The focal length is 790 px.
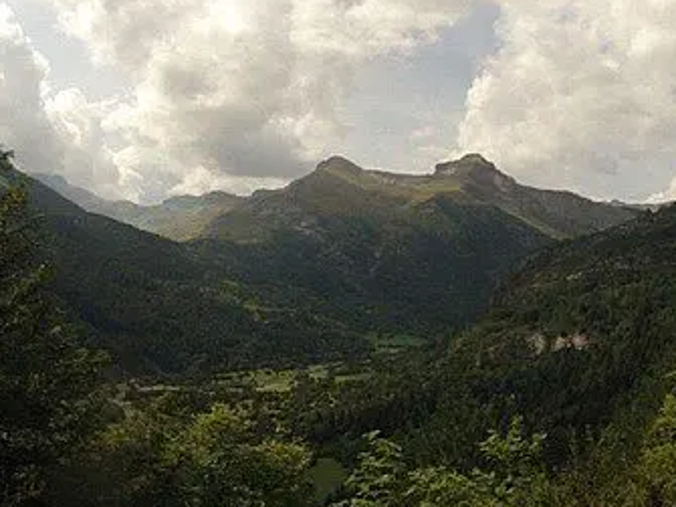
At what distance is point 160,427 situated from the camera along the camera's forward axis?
1658cm

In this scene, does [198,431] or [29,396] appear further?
[198,431]

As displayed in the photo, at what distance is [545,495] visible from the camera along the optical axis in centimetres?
1408

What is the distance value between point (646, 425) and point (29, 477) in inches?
650

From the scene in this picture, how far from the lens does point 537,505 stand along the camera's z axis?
13.8 metres

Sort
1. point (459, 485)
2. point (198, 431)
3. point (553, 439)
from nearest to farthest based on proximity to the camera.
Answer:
point (459, 485), point (198, 431), point (553, 439)

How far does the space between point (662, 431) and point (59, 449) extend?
12286 mm

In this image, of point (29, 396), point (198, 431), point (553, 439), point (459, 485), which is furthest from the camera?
point (553, 439)

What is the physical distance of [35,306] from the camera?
43.6 ft

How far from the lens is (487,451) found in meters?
15.4

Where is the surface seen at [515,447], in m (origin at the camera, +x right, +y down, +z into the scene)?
(3.52, 3.82, 15.30)

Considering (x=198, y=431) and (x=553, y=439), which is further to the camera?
(x=553, y=439)

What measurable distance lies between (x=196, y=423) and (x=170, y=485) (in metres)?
14.3

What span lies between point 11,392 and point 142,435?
9.64 feet

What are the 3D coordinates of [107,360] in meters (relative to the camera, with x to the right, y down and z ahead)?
(-4.00, 1.87, 14.23)

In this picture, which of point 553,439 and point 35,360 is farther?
point 553,439

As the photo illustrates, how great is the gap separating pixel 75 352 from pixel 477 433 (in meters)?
70.0

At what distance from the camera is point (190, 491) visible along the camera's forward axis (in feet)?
46.2

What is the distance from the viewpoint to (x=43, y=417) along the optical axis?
1277cm

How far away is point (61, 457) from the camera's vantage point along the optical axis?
1278cm

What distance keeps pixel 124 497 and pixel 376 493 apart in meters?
4.61

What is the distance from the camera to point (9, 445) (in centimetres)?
1195

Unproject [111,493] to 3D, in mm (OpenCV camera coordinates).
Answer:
(-3560, 3820, 12920)
